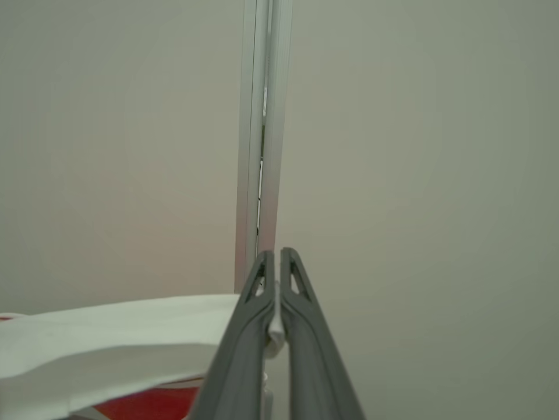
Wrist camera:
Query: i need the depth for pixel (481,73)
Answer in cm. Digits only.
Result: 41.9
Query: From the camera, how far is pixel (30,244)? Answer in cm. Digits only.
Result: 56.0
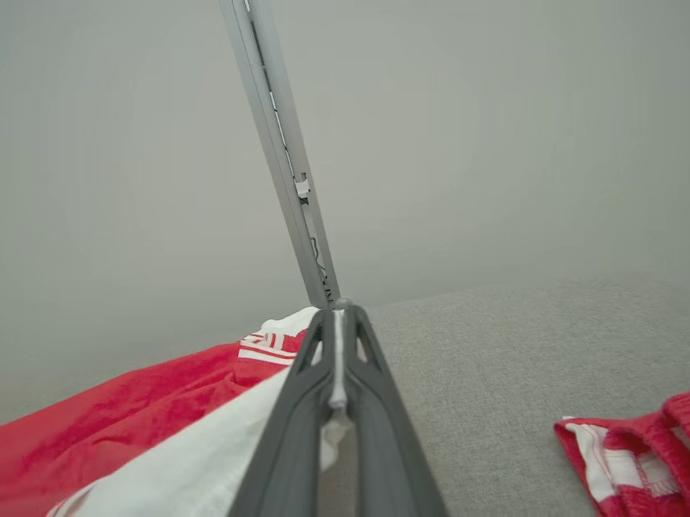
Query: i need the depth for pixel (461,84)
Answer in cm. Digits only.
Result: 58.7
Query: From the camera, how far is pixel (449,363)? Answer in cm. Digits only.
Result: 29.8
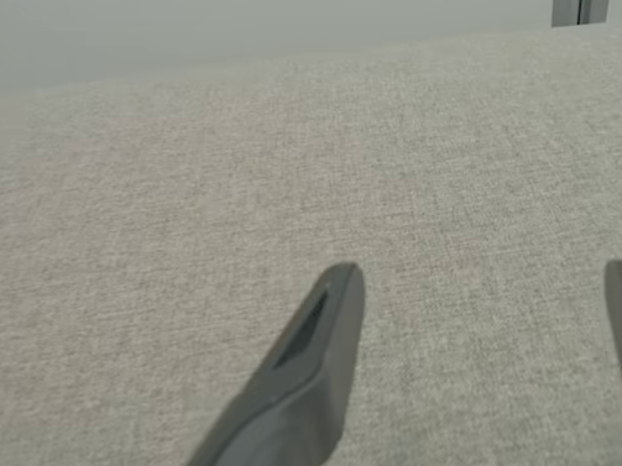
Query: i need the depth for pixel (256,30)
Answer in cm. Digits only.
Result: 60.1
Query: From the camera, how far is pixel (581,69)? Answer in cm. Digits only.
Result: 25.1
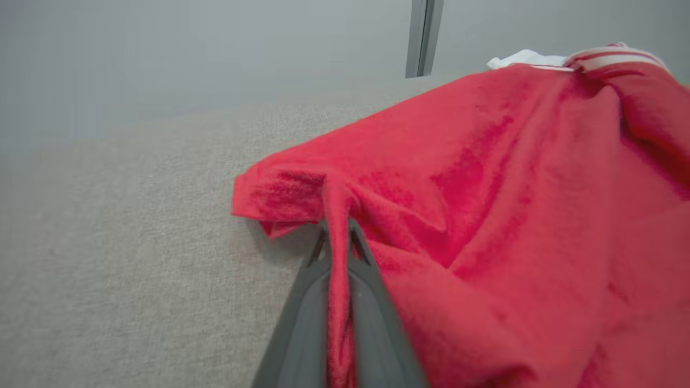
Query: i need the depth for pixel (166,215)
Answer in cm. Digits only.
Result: 16.5
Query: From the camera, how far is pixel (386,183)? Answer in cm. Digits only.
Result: 13.1
